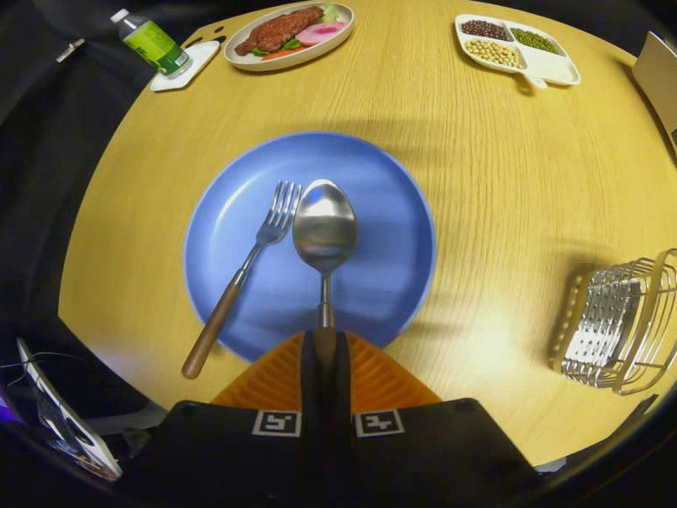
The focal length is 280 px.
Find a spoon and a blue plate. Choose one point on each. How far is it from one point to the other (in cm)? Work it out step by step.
Spoon: at (324, 228), depth ≈ 17.4 cm
Blue plate: at (381, 282), depth ≈ 19.9 cm
Difference in the image plane ≈ 6.0 cm
Depth difference = 19.9 - 17.4 = 2.5 cm
Straight-line distance = √(difference in the image plane² + depth difference²) = √(6.0² + 2.5²) = 6.5 cm
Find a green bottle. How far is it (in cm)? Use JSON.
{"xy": [166, 56], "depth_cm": 34.5}
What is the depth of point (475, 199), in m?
0.21
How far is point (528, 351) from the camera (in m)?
0.16
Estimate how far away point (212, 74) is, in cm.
36.9
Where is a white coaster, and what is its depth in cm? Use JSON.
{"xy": [200, 50], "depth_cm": 40.4}
